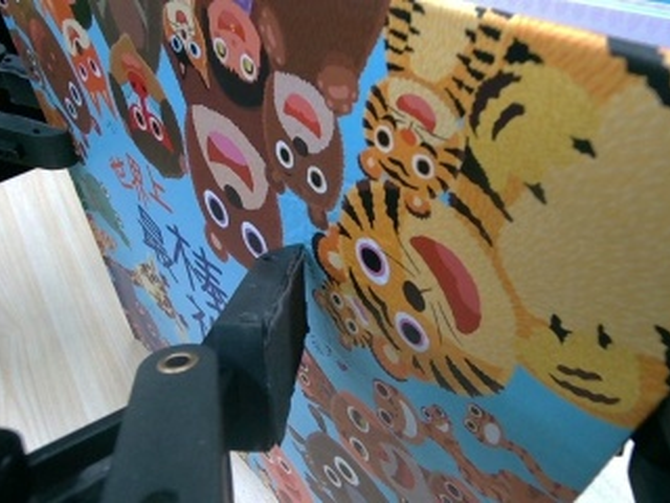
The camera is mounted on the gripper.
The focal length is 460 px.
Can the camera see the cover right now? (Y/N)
Y

